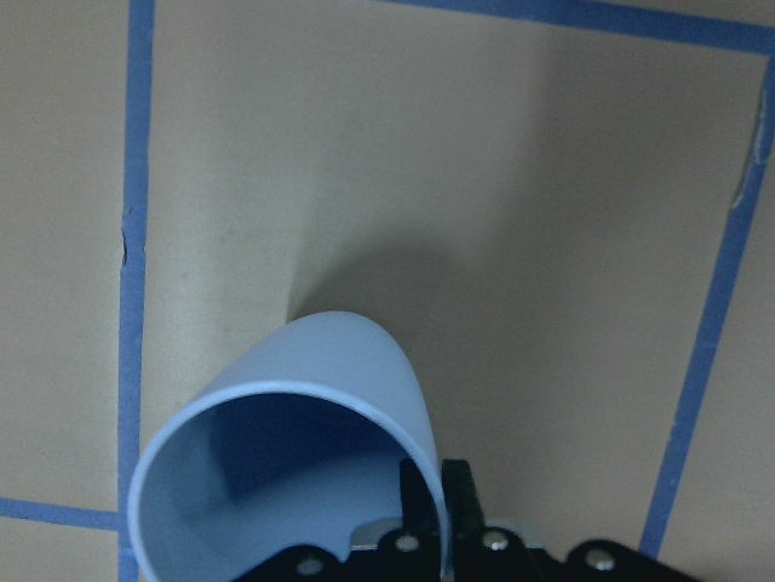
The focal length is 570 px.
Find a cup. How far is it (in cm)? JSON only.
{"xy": [254, 484], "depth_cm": 20.4}
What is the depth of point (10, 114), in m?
0.23
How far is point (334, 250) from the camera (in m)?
0.24
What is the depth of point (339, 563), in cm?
11.4
